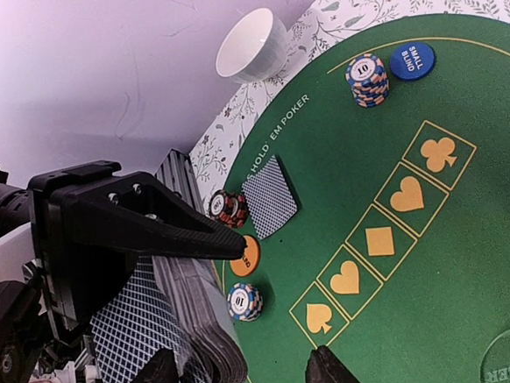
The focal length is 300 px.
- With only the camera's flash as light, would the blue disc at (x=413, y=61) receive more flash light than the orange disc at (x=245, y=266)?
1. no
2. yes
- 2
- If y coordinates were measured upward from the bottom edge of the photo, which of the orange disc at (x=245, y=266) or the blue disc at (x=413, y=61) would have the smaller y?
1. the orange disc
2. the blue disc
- 1
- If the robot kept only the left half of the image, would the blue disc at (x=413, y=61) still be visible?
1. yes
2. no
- 2
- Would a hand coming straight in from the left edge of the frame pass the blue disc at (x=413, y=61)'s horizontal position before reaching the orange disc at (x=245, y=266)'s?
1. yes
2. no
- 2
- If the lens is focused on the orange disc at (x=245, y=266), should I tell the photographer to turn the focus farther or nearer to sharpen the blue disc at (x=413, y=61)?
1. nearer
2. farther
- 1
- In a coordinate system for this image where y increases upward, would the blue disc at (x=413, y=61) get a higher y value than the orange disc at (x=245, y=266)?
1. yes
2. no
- 1
